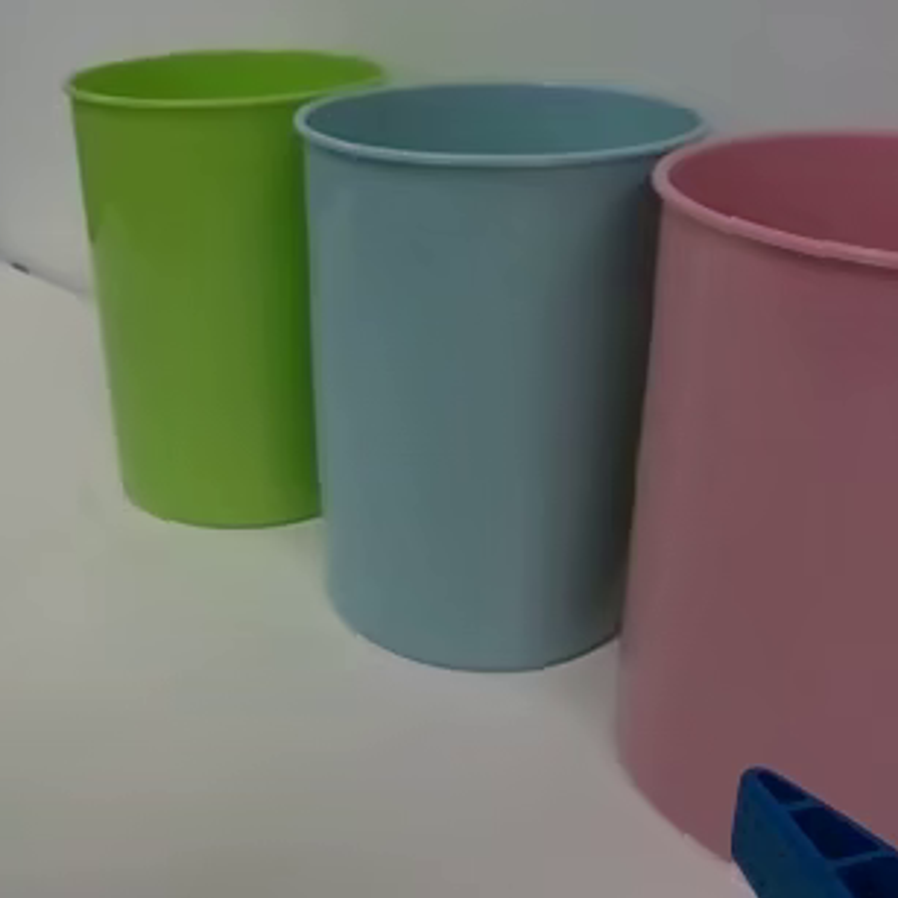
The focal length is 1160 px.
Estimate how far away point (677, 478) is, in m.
0.37
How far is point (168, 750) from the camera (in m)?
0.46
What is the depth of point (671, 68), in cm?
50.0
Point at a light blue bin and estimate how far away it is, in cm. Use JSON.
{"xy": [484, 311], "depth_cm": 42.0}
